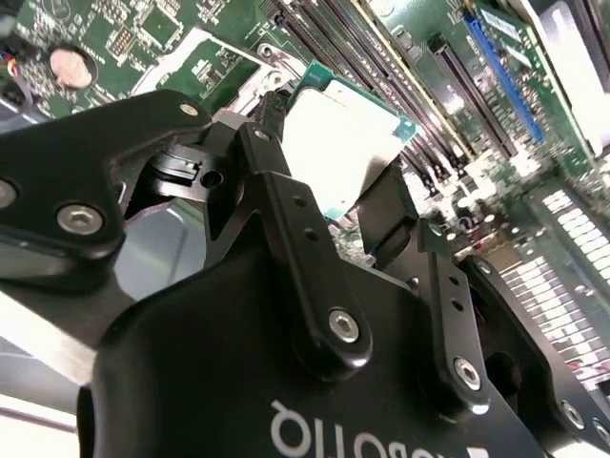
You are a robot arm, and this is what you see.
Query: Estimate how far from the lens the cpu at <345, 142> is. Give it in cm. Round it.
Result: 14
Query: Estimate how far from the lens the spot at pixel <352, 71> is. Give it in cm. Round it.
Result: 21
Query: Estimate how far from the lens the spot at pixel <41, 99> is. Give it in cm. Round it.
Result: 21
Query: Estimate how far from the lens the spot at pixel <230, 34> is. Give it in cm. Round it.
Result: 19
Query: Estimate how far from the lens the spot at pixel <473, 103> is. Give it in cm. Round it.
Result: 22
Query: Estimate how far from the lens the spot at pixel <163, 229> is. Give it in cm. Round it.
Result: 25
